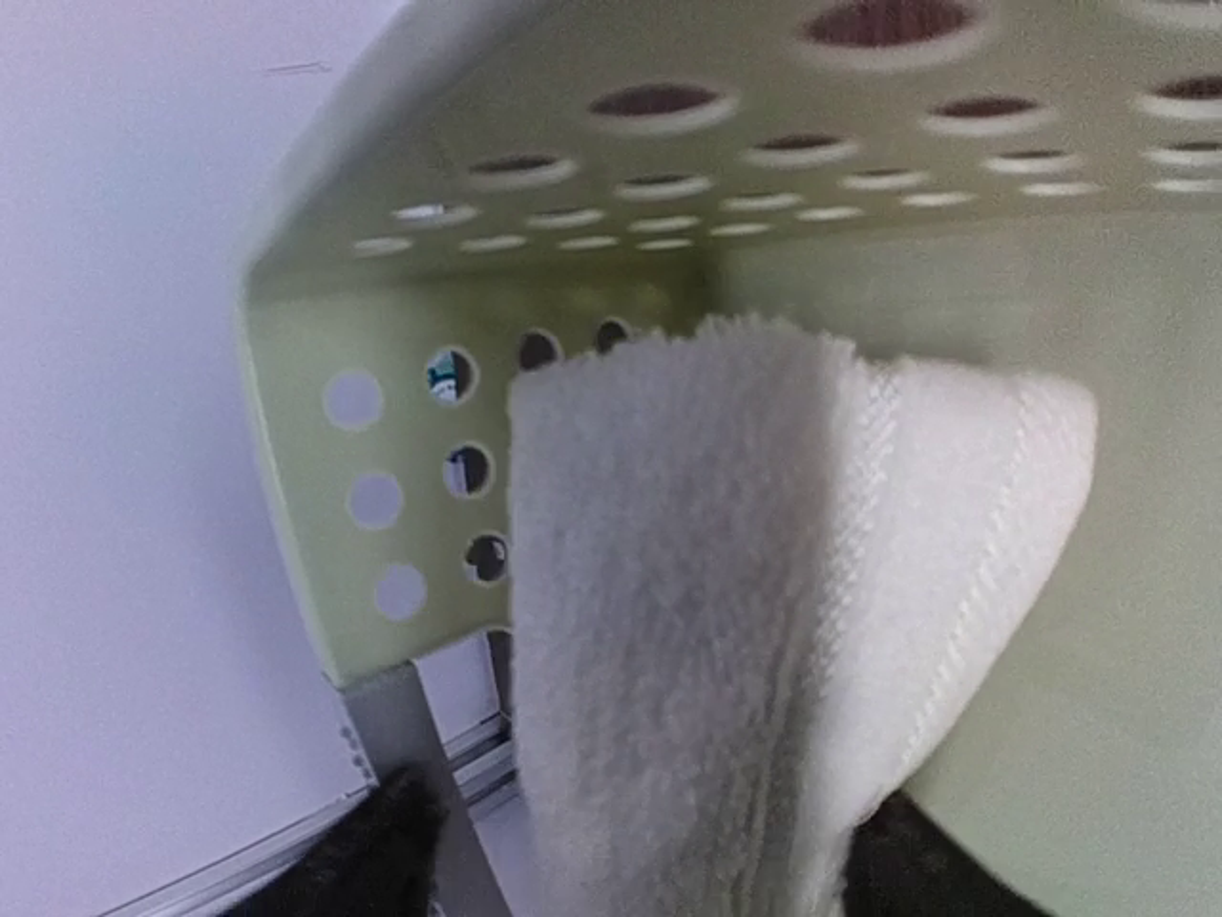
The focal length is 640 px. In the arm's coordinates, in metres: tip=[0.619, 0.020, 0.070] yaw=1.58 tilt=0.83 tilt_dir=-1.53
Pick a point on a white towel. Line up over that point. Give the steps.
White towel: at (787, 543)
Where the gripper would land: (812, 669)
Offset right in the picture ~ 0.016 m (measured in the arm's xy plane; from this camera angle, the point appears left of the landing spot)
Offset up in the picture ~ 0.055 m
Picture right, in the arm's axes = (cos(yaw), sin(yaw)) = (cos(1.58), sin(1.58)) = (-0.009, 1.000)
Picture up, in the arm's axes = (-sin(yaw), cos(yaw)) = (-1.000, -0.009)
Move = offset right * picture right + offset up * picture up = 0.016 * (-0.009, 1.000) + 0.055 * (-1.000, -0.009) = (-0.055, 0.016) m
Target = tip + move = (0.619, 0.020) + (-0.055, 0.016) = (0.564, 0.036) m
Length of the move = sqrt((-0.055)**2 + 0.016**2) = 0.057 m
Lined up already (within 0.02 m)? 0.057 >= 0.02, so no
